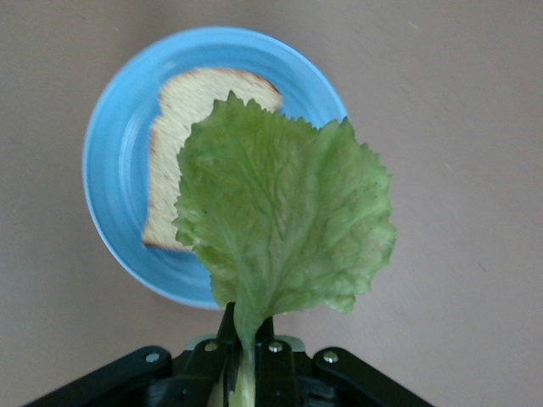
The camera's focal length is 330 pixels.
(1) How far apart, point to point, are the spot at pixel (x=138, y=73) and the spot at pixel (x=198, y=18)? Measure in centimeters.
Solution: Just about 6.7 cm.
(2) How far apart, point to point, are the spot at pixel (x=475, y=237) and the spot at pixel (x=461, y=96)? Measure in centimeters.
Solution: Just about 10.5 cm.
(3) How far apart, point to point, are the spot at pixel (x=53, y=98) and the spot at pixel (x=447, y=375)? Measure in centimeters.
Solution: Just about 38.2 cm.
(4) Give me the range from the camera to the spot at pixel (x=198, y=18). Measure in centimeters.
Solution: Approximately 25.3 cm.
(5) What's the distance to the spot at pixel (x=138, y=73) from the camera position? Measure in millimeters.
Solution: Around 233 mm.
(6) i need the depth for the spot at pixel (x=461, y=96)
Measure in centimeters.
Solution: Close to 24.0 cm.
